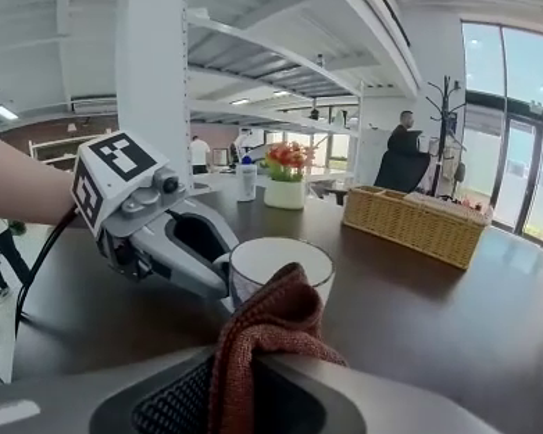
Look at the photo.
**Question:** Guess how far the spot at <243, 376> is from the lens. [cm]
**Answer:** 7.8

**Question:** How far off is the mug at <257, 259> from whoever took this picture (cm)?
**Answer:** 15.5

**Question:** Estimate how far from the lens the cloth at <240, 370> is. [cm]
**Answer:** 7.8

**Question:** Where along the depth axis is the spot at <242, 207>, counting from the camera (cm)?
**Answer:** 60.6

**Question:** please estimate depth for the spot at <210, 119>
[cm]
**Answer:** 142.0

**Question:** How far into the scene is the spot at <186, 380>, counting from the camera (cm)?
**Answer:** 6.1

